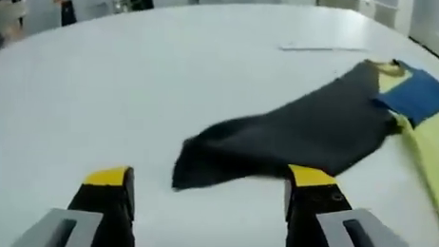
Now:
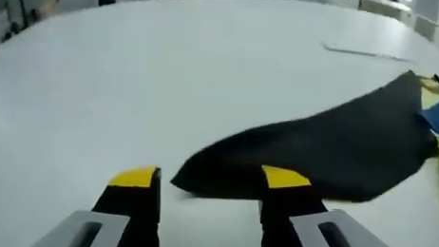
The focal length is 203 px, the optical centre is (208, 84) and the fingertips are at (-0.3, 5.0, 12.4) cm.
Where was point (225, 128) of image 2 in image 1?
[190, 127]
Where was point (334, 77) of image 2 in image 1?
[292, 74]
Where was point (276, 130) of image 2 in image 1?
[235, 125]
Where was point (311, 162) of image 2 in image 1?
[275, 151]
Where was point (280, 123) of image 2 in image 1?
[240, 118]
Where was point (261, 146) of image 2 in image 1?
[222, 140]
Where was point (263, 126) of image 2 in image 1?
[225, 122]
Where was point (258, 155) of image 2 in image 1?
[223, 147]
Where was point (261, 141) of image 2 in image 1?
[223, 135]
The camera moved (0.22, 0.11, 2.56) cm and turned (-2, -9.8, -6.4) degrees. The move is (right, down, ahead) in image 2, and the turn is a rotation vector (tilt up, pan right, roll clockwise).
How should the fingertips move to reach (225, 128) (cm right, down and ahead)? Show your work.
Match in image 1: (190, 127)
Lens distortion: small
Corrected for the turn = (190, 127) rotated by (2, 9.8, 6.4) degrees = (220, 119)
Parallax in y = 119 - 128 = -9 px, too small to triangulate
Estimated depth ≈ 20.4 cm
Right of the camera = (x - centre x) * depth / focal length = (225 - 208) * 20.4 / 203 = 1.7 cm
Down from the camera = (y - centre y) * depth / focal length = (128 - 84) * 20.4 / 203 = 4.4 cm
From the fingertips = (right, down, depth) - fingertips = (1.7, 4.4, 20.4) - (-0.3, 5.0, 12.4) = (2.0, -0.6, 8.0) cm
Would closing now pinch that exact spot? no
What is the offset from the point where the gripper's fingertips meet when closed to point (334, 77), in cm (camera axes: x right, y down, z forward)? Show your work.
Match in image 1: (292, 74)
Lens distortion: too large to triangulate
Estimated depth ≈ 27.5 cm
Right of the camera ≈ 20.0 cm
Down from the camera ≈ -1.1 cm
From the fingertips = (right, down, depth) - fingertips = (20.0, -1.1, 27.5) - (-0.3, 5.0, 12.4) = (20.3, -6.1, 15.1) cm
Would closing now pinch that exact spot? no
